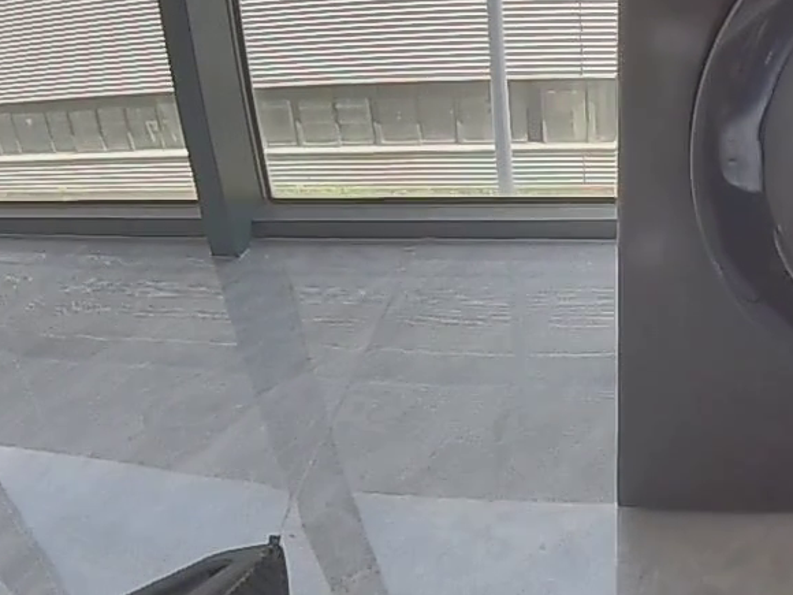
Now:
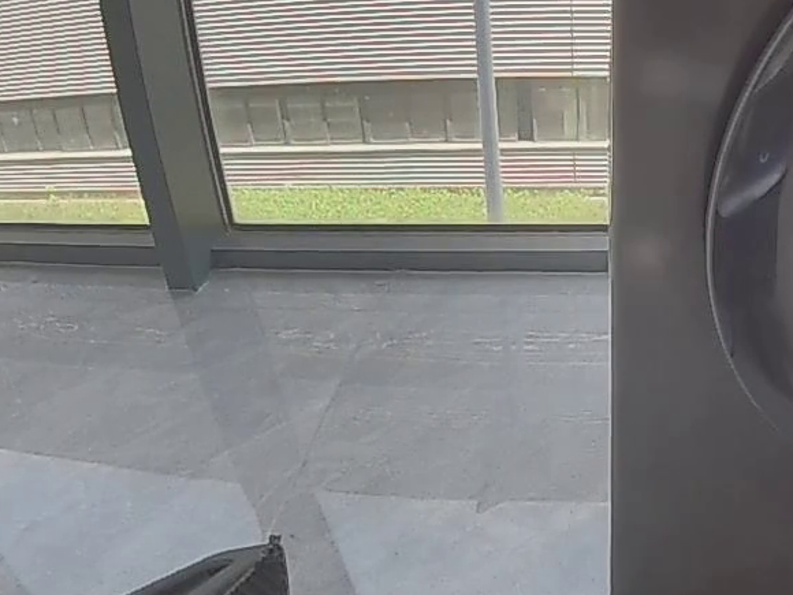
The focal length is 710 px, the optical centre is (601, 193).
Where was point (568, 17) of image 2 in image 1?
[579, 8]
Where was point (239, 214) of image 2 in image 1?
[277, 189]
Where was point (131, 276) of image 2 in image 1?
[176, 246]
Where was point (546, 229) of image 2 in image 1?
[560, 200]
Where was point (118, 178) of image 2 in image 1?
[143, 173]
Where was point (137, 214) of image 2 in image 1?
[180, 188]
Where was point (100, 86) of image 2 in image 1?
[129, 84]
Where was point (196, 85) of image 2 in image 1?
[240, 67]
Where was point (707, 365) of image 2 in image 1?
[698, 282]
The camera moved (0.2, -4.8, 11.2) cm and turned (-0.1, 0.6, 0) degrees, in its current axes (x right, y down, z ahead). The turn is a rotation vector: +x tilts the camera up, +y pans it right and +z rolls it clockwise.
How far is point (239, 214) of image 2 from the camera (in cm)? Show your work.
Match in image 1: (277, 189)
Lens distortion: too large to triangulate
Depth by eye: about 133.8 cm
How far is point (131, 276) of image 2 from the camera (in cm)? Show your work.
Match in image 1: (176, 246)
Lens distortion: too large to triangulate
Depth by eye: about 124.1 cm
